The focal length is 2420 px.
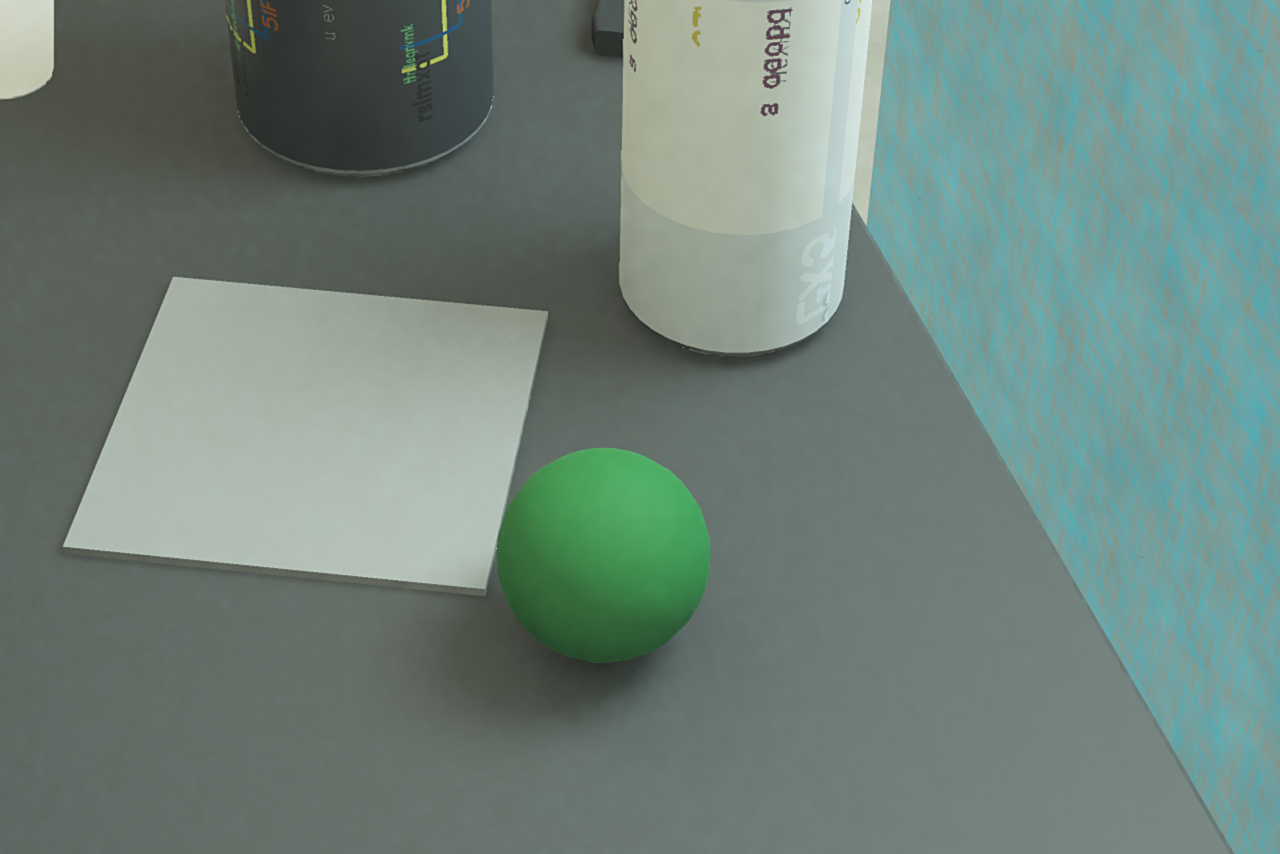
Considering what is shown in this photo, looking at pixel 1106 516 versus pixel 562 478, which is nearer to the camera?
pixel 562 478

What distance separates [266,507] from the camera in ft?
1.701

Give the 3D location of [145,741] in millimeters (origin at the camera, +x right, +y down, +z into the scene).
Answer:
(-97, 62, 474)

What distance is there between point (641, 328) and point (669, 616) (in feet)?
0.373

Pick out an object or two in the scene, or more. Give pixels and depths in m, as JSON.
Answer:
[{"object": "tile", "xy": [316, 437], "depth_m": 0.535}]

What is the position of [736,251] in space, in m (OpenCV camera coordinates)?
(0.021, -0.039, 0.534)

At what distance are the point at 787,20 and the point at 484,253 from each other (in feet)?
0.401

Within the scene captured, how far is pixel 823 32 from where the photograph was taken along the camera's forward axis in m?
0.500

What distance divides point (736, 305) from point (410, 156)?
0.346ft

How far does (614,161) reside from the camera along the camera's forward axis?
615mm

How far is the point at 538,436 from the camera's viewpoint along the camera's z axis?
0.540 metres

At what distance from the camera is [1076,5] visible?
4.220ft

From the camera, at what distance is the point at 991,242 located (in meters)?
1.463

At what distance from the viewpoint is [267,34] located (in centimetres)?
58.1

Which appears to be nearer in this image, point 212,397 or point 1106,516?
point 212,397

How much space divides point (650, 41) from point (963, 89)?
3.215ft

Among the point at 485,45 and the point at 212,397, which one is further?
the point at 485,45

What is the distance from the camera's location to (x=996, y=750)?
477mm
